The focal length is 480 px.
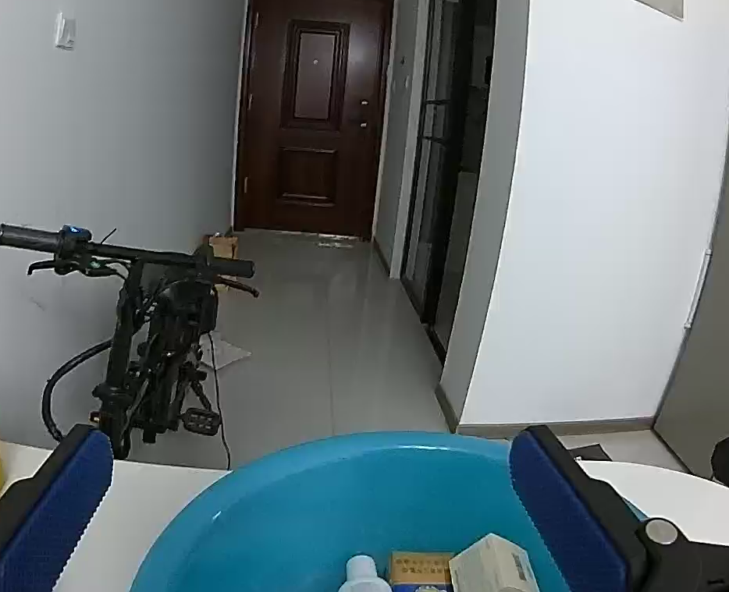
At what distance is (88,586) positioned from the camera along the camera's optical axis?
0.27 meters

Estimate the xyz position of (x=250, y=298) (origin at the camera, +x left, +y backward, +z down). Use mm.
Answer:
(661, -2731, 14)

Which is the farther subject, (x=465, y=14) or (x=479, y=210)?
(x=465, y=14)

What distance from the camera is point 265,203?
13.279 feet

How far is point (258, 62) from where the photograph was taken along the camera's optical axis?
3.59 m

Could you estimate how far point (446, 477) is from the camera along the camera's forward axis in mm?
353

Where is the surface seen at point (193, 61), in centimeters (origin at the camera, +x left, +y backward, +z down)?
(86.3, -215.9, -122.4)

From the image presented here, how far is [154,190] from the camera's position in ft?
6.07

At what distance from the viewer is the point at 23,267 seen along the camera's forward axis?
2.942ft

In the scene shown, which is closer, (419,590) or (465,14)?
(419,590)

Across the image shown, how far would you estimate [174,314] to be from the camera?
4.023 ft

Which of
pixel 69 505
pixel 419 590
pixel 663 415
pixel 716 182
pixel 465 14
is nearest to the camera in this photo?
pixel 69 505

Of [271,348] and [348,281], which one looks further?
[348,281]

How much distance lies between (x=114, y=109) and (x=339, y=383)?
4.553 feet

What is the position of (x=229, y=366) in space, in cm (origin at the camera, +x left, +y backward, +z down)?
(58.1, -200.0, 30.9)

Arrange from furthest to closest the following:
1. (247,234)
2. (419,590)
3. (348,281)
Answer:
1. (247,234)
2. (348,281)
3. (419,590)

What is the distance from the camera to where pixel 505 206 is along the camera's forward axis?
57.13 inches

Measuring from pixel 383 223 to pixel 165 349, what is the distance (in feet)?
9.11

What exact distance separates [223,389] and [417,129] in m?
2.11

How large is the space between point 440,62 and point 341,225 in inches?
75.65

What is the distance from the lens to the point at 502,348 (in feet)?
5.31

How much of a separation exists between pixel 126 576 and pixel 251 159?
3.94m

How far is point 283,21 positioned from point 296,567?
4.07 m
